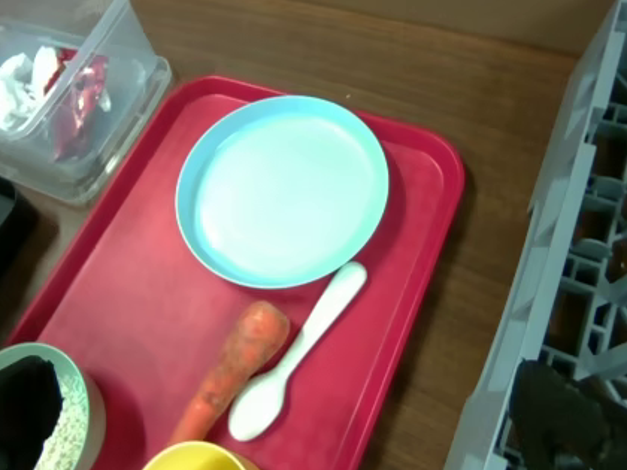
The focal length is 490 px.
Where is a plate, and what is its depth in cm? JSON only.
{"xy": [284, 173], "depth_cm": 43.5}
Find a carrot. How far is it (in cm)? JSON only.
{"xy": [254, 340], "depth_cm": 34.1}
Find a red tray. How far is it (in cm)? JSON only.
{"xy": [132, 309], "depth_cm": 41.2}
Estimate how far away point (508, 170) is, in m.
0.402
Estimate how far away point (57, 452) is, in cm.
35.8
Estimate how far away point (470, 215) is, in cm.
39.1
